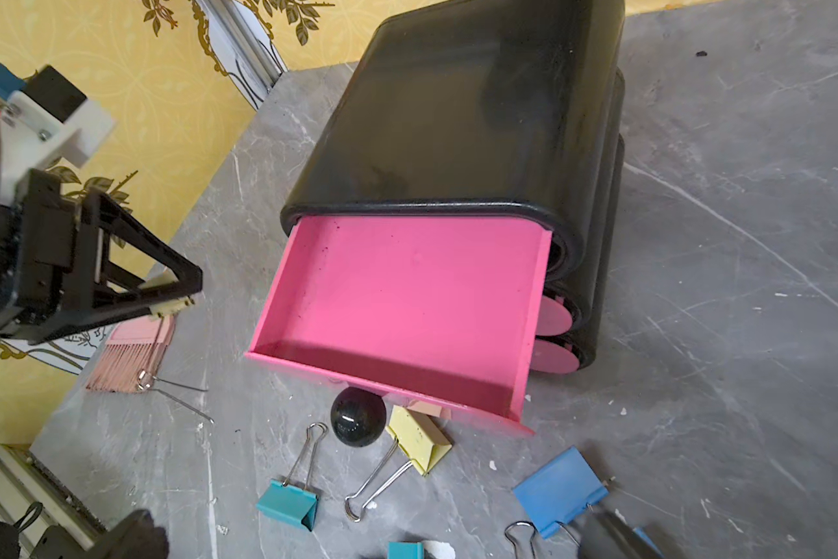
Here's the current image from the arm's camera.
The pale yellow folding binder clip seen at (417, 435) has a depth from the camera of 13 in.
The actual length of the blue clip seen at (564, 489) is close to 2 in.
